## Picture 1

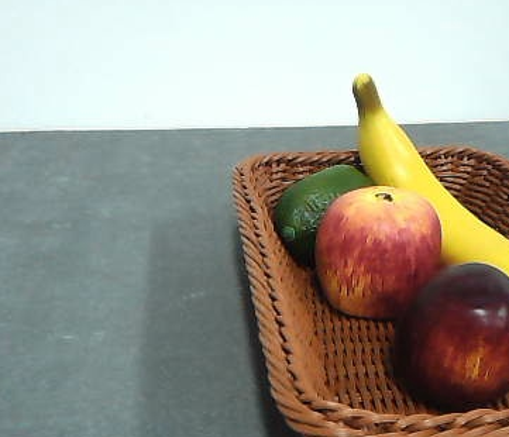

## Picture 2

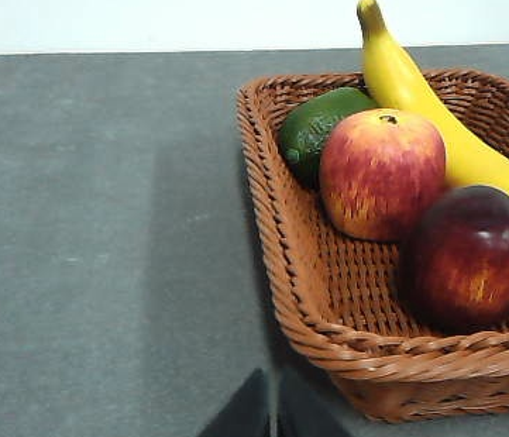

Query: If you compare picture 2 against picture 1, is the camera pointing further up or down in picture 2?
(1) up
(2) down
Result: 2
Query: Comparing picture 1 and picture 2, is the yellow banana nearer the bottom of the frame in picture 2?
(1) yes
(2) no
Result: 2
